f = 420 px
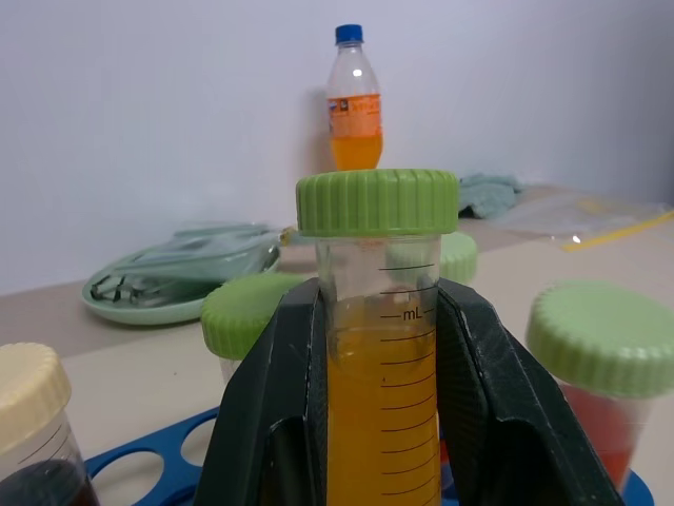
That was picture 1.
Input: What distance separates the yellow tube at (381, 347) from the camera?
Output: 8.4cm
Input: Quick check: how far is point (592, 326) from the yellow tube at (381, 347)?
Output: 5.8cm
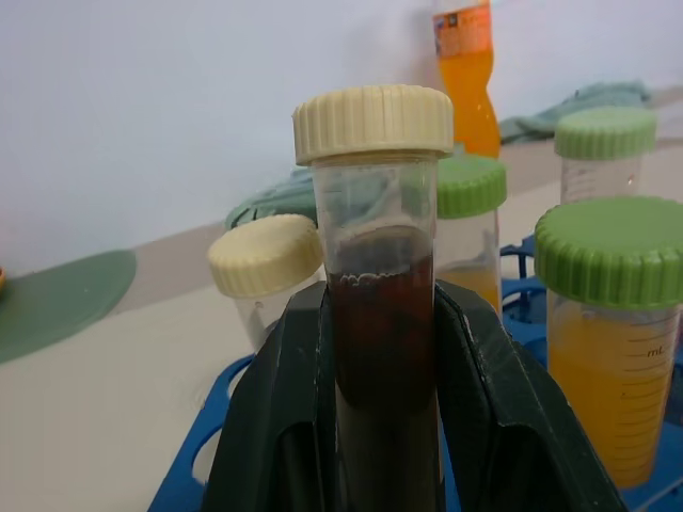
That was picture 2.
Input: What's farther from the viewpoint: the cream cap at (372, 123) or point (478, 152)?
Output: point (478, 152)
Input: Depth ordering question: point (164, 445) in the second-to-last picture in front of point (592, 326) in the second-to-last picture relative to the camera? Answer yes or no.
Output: no
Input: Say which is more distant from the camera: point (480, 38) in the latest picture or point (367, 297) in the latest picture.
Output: point (480, 38) in the latest picture
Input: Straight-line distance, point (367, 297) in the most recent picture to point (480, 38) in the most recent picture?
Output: 45.4cm
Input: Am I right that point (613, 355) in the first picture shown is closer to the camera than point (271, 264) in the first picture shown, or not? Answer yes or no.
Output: yes
